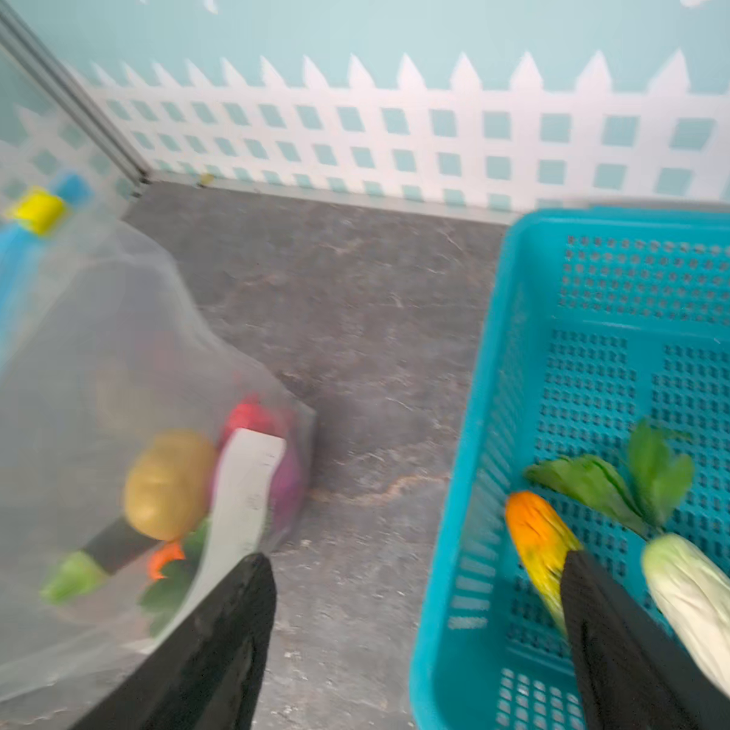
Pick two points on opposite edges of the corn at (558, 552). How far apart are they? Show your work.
Actual size ≈ 4.2 cm
Edge pixels: (527, 571), (579, 541)
Size in pixels = sqrt((579 - 527)^2 + (571 - 541)^2) = 60 px
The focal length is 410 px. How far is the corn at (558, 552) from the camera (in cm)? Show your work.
Distance from the camera = focal length * actual size / size in pixels = 410 * 4.2 / 60 = 28.7 cm
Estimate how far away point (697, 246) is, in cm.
31.9
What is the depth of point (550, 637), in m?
0.30
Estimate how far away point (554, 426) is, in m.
0.37
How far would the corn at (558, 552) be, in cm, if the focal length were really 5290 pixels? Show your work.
Distance from the camera = focal length * actual size / size in pixels = 5290 * 4.2 / 60 = 370.3 cm
